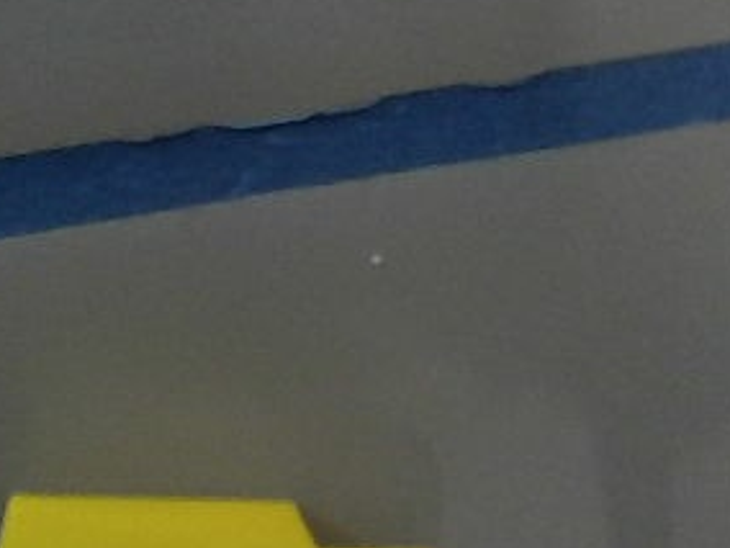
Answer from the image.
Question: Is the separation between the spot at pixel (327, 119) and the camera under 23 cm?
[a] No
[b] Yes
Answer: b

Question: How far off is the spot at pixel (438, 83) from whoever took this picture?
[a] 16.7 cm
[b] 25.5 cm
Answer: a

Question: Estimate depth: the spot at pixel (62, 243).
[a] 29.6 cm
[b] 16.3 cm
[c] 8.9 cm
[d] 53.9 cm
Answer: b

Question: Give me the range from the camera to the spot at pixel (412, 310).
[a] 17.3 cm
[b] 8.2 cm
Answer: a

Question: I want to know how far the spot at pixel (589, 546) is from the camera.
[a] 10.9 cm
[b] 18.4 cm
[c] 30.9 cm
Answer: b

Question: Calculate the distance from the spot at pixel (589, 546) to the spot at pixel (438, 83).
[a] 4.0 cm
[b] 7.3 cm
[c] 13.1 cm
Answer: b

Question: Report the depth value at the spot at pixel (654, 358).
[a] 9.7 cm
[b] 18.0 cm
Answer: b

